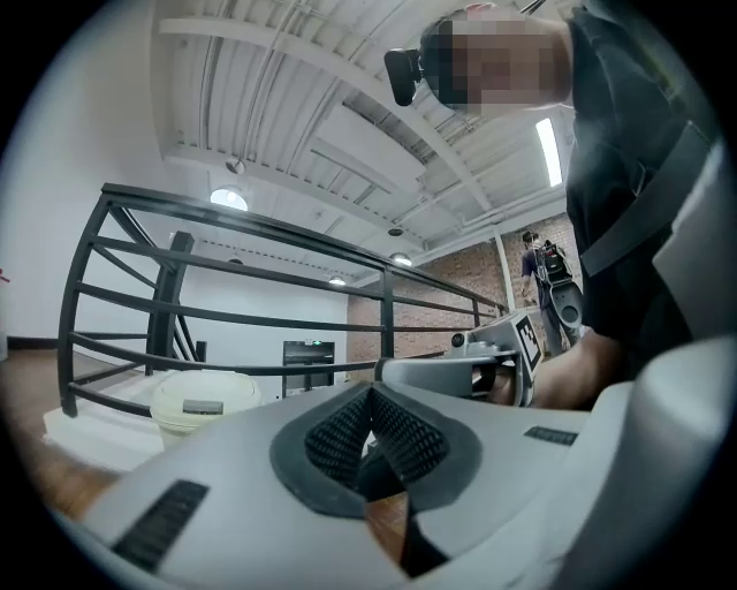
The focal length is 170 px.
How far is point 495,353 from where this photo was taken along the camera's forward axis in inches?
5.79

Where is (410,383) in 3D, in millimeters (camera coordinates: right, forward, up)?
(33, 128, -72)

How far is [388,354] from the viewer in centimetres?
95.0

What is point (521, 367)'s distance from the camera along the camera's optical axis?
0.125 meters

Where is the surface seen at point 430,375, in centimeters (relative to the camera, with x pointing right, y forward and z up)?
(4.9, 12.8, -6.6)

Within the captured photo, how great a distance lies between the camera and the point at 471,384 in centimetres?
12.5

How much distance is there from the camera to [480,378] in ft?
0.442

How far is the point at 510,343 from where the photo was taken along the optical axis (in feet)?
0.475

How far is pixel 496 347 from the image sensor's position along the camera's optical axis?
155 mm

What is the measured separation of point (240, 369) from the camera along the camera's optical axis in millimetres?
505

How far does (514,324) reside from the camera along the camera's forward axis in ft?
0.478
